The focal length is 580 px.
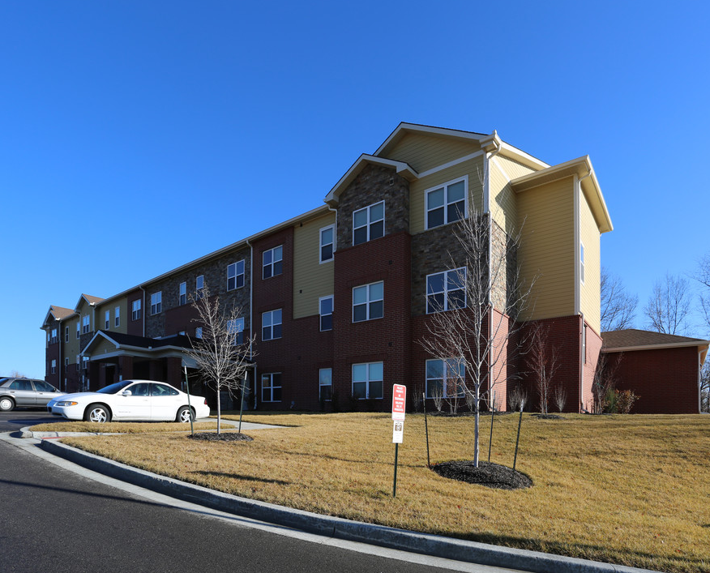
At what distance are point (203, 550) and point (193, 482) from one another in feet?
8.69

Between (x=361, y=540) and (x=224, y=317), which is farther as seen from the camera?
(x=224, y=317)

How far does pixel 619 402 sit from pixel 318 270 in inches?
555

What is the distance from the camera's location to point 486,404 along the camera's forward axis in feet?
63.6

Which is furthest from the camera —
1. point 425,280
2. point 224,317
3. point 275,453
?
point 224,317

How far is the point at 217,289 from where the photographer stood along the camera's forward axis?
112 feet

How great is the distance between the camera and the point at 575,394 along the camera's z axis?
2033cm

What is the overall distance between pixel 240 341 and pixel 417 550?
26489mm

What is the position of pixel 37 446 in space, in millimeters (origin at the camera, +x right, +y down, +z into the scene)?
(-6536, 3288, 11876)

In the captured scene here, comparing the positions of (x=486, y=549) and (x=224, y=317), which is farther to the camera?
(x=224, y=317)

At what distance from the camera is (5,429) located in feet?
49.0

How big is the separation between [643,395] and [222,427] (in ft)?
55.9

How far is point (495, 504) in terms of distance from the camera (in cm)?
782

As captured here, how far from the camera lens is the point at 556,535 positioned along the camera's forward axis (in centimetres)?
645

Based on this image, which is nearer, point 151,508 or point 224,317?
point 151,508

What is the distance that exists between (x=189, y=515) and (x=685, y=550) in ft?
18.4

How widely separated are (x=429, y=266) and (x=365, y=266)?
299 cm

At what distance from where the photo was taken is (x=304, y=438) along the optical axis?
1292 centimetres

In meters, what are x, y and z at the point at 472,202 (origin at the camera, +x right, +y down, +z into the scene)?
(4.16, -2.97, 20.33)

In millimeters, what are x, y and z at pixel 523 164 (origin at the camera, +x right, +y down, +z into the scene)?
(7029, -5118, 24115)

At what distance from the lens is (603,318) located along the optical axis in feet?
147

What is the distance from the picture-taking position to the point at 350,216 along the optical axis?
2479 centimetres

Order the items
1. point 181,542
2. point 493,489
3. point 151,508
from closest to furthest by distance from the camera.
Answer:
point 181,542, point 151,508, point 493,489
